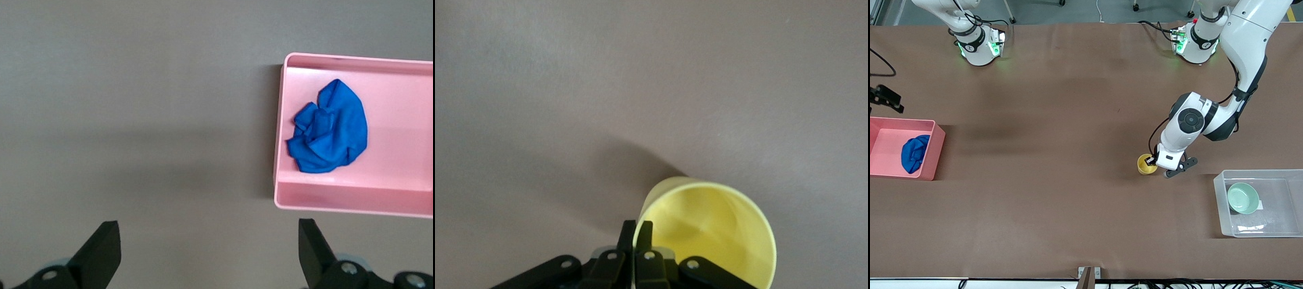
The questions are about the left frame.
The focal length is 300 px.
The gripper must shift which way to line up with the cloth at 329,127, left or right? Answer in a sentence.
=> I'd say right.
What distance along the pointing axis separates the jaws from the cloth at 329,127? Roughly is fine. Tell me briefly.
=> Still 36 cm.
